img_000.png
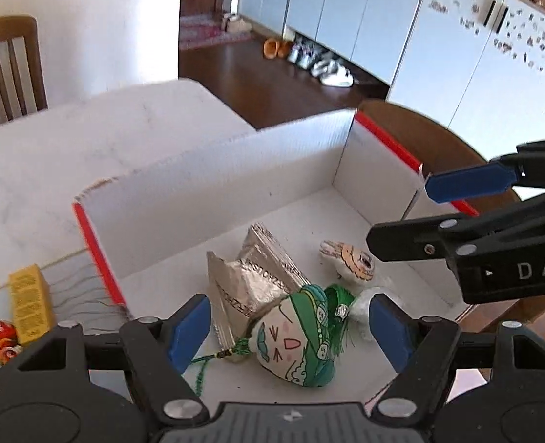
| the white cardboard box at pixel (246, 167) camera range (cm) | 32 |
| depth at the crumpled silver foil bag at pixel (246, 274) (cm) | 28 |
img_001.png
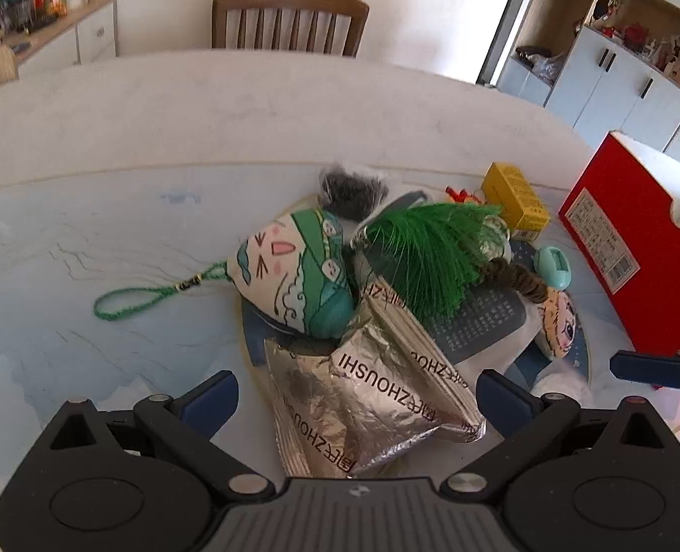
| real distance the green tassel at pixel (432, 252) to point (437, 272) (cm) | 1 |
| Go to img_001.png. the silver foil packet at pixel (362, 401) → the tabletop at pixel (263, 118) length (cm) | 30 |
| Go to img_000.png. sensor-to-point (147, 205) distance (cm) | 27 |
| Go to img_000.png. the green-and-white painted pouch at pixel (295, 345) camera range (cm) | 25 |
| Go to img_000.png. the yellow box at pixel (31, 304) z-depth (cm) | 25 |
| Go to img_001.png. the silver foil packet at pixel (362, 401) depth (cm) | 14 |
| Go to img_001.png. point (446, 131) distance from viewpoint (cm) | 39 |
